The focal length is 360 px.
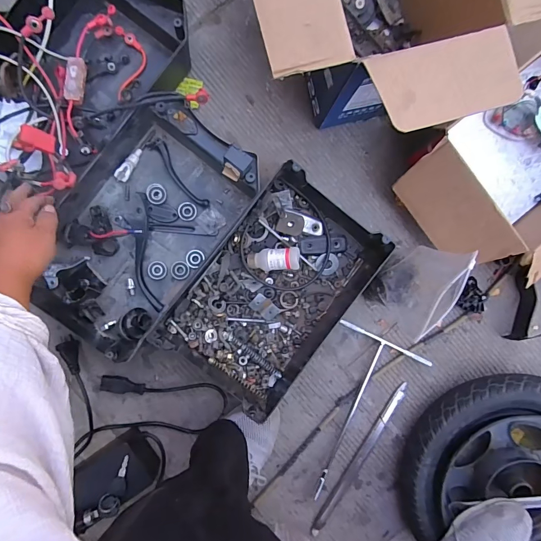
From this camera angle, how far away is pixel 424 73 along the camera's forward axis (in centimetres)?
40.3

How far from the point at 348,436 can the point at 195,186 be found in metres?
0.495

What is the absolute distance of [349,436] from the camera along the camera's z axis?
0.620 m

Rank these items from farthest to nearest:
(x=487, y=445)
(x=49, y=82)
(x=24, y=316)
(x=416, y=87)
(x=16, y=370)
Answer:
(x=487, y=445)
(x=49, y=82)
(x=416, y=87)
(x=24, y=316)
(x=16, y=370)

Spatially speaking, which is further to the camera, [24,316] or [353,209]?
[353,209]

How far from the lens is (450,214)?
54.3 centimetres

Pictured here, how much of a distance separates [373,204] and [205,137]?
0.301 metres

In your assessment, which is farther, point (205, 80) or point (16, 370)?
point (205, 80)

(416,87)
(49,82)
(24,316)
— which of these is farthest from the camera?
(49,82)

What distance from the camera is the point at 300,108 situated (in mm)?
609

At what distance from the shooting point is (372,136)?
0.624m

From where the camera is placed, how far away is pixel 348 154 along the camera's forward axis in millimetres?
614

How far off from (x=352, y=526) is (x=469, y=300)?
0.438 m

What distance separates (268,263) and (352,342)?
20.8cm

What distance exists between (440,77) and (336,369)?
452 mm

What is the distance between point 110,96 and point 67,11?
0.524 feet

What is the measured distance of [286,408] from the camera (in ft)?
2.004

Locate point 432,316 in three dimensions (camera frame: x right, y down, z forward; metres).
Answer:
(0.200, 0.057, 0.446)

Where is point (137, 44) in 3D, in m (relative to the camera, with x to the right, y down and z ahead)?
(-0.217, -0.369, 0.576)

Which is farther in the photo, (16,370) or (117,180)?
(117,180)

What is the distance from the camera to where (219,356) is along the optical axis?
0.563 m

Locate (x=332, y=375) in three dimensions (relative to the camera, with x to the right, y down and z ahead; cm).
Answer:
(10.7, 18.0, 61.9)

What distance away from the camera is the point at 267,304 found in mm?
585
